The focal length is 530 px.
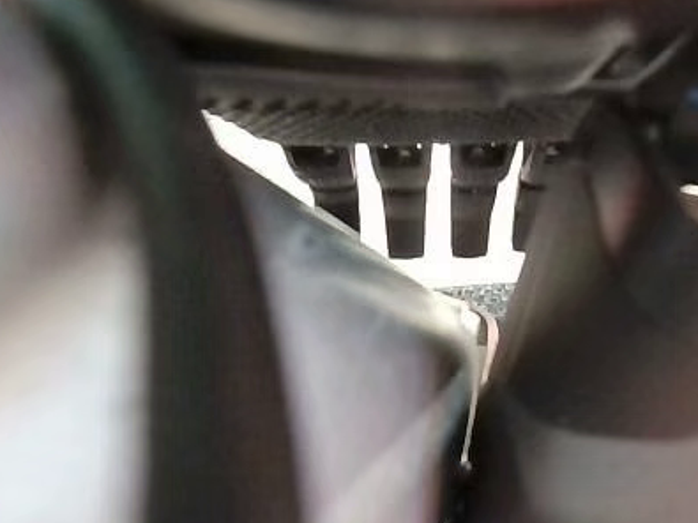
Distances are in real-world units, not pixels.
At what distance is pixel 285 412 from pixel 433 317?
0.033 meters

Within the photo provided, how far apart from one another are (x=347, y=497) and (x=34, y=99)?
0.177 feet

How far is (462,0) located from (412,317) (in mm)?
46

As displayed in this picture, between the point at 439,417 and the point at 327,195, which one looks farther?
the point at 327,195

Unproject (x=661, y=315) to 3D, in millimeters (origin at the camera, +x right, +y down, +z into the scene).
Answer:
(32, 6, 51)

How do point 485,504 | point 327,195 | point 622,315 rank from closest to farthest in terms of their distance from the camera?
point 622,315 → point 485,504 → point 327,195

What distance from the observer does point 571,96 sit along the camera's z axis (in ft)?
0.203

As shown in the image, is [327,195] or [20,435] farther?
[327,195]

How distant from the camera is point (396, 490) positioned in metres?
0.076

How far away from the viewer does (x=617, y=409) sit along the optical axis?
57 millimetres

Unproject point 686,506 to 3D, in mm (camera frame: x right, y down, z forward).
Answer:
(40, 30, 57)

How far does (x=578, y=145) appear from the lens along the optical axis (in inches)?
2.57

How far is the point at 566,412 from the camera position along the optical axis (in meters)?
0.062

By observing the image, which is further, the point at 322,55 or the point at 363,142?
the point at 363,142

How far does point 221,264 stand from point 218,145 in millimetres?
15

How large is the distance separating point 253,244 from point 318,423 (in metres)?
0.022

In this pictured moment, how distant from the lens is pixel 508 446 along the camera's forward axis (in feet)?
0.238

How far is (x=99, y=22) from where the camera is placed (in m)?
0.058

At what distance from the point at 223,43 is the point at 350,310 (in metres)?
0.034

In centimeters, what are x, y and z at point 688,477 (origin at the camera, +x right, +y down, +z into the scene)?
(3.9, 2.5, 5.5)

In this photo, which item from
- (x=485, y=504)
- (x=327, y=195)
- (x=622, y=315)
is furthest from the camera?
(x=327, y=195)

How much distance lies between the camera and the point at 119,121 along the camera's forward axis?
0.057m

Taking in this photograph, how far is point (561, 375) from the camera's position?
2.46 inches
